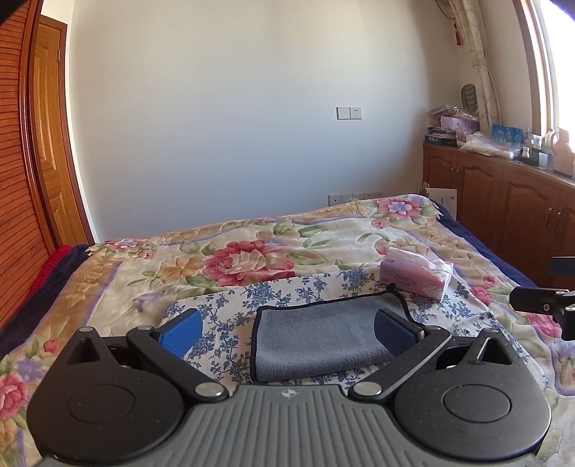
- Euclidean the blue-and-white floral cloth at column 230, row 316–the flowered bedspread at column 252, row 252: 32 cm.
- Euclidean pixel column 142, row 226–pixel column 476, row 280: 189 cm.
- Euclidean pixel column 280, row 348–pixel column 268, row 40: 169 cm.
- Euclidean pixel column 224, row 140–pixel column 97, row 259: 109 cm.
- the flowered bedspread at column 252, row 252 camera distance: 82 cm.
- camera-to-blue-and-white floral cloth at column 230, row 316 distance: 53 cm.
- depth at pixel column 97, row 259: 74 cm.
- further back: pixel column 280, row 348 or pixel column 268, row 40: Pixel column 268, row 40.
